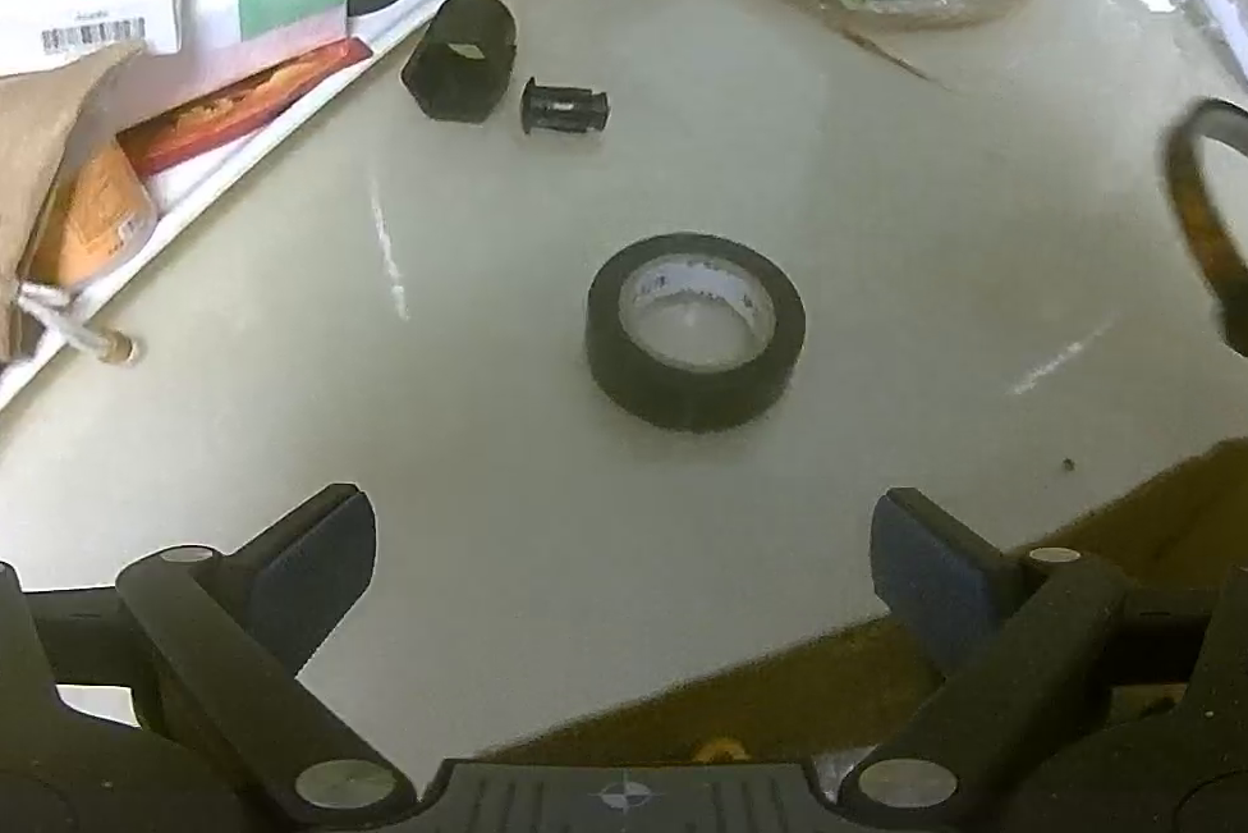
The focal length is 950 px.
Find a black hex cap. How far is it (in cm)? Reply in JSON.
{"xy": [462, 60], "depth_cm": 38.5}
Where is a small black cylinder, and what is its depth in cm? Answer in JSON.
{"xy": [567, 106], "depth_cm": 39.1}
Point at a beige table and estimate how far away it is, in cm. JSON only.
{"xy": [954, 198], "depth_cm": 39.7}
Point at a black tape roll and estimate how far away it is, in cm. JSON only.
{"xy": [697, 329], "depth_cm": 33.6}
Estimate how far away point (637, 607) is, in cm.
26.6
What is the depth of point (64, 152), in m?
0.261
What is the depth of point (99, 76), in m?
0.279
